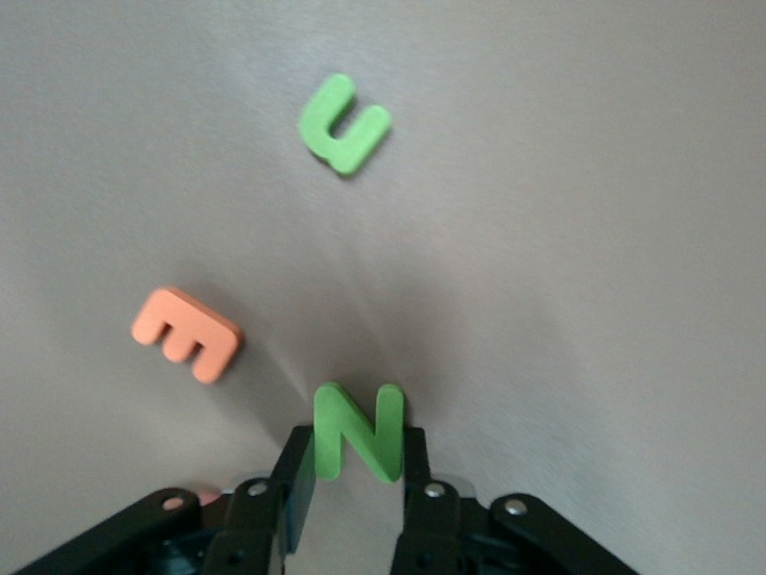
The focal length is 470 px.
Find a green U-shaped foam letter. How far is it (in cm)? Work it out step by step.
Pixel: (347, 152)
Edges: (311, 99), (372, 150)
Apparent size = sqrt((372 - 311)^2 + (150 - 99)^2) = 80 px
Real size ≈ 2.4 cm
Depth = focal length * real size / apparent size = 470 * 2.4 / 80 = 14.1 cm
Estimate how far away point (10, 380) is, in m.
0.16
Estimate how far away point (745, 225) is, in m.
0.15
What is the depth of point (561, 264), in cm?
15.6
